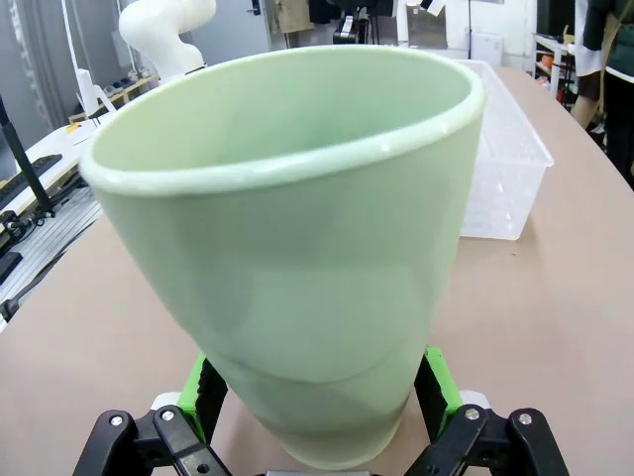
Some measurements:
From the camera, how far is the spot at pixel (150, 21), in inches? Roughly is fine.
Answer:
22in
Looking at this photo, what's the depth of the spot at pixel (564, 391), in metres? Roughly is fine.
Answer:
0.15m
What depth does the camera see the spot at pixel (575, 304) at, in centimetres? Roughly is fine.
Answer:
20cm
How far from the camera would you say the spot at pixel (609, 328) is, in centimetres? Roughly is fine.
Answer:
18cm
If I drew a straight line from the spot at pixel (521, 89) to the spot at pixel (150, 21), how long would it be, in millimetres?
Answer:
719mm
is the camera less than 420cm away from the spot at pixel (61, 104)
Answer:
yes
